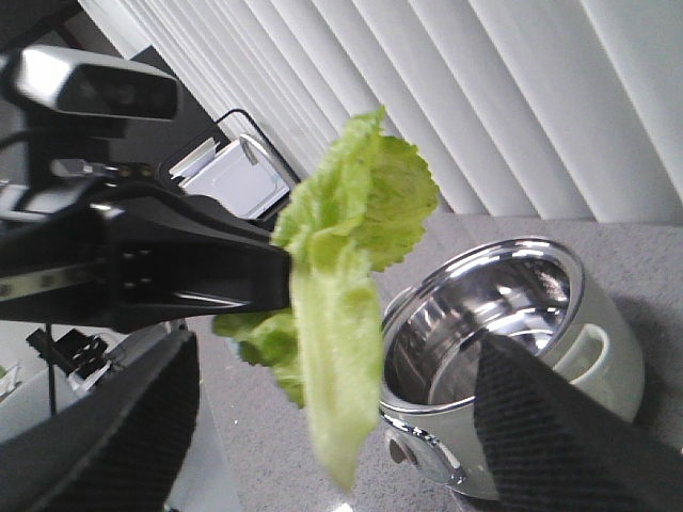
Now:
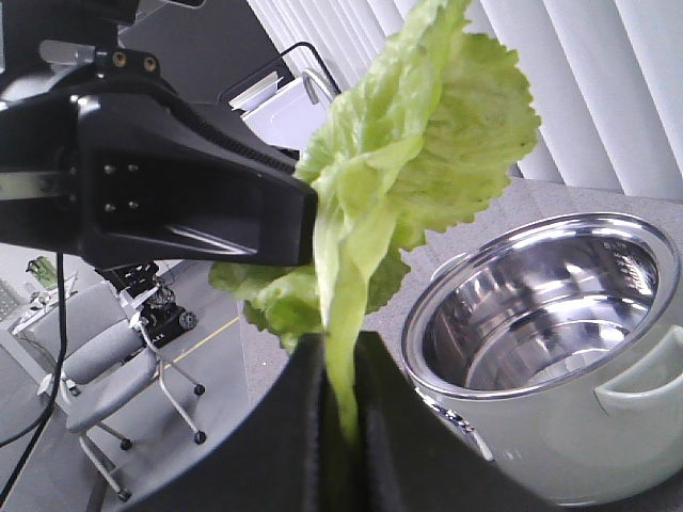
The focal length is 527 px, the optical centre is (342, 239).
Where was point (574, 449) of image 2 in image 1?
hidden
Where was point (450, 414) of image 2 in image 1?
[417, 431]
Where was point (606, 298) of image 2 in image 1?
[534, 310]
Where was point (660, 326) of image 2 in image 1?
[574, 326]
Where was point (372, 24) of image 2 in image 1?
[300, 89]
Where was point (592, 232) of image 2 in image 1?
[513, 255]
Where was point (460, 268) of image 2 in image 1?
[408, 301]
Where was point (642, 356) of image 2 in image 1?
[564, 353]
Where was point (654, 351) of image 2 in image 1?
[572, 347]
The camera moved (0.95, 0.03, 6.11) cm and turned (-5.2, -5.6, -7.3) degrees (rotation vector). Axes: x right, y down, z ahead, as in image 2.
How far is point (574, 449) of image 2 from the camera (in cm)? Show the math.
In image 1: hidden, so can't triangulate
Estimated depth: about 36.5 cm
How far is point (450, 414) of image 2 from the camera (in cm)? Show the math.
In image 1: (417, 431)
Lens distortion: small
Without the rotation = (417, 431) rotated by (5.2, 5.6, 7.3) degrees = (445, 392)
Disparity in y = 392 - 414 = -22 px
Pixels from centre = 392 - 239 = 153 px
Depth = (focal length * move down - pixels from centre * move ahead) / disparity = (527 * 0.03 - 153 * 6.11) / (-22) = (15.81 - 934.83) / (-22) = -919.02 / (-22) = 41.8 cm
